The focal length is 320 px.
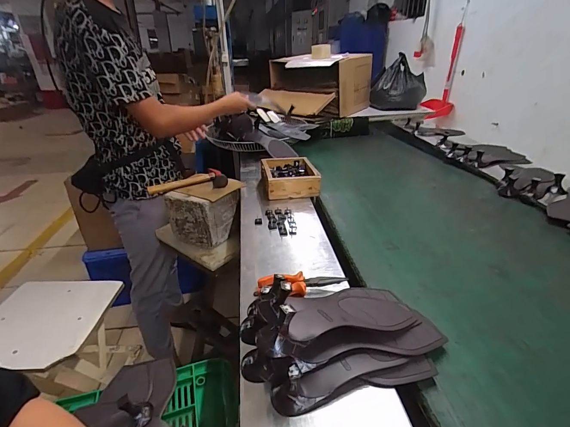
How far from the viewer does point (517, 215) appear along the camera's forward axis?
0.830 meters

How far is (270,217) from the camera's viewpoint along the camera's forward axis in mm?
814

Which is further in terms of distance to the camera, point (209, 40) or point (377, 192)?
point (209, 40)

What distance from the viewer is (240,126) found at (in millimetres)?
1351

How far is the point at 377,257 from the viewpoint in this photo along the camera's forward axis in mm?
675

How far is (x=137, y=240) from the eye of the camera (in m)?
1.058

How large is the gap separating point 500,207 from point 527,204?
0.068 m

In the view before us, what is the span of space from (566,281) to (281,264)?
1.761 ft

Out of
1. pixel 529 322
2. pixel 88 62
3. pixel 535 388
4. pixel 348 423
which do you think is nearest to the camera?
pixel 348 423

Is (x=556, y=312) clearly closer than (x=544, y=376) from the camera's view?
No

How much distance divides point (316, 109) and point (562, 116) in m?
1.518

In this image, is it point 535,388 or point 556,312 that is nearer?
point 535,388

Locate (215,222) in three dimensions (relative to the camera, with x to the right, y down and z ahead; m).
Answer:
(-0.190, 0.024, 0.876)

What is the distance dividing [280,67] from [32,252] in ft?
6.725

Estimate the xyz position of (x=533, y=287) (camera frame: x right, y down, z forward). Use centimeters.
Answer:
(45.8, 13.6, 59.0)

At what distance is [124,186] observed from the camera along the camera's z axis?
0.957m

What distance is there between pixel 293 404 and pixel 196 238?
0.606 meters

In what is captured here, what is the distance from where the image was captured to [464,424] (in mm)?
390

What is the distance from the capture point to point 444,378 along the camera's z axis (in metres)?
0.440

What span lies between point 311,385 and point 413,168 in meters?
0.993

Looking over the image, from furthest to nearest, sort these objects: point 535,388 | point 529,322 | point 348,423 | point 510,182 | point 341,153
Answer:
1. point 341,153
2. point 510,182
3. point 529,322
4. point 535,388
5. point 348,423

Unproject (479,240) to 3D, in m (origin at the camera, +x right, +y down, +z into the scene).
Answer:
(0.446, 0.062, 0.734)

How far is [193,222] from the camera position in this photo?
87.8 cm
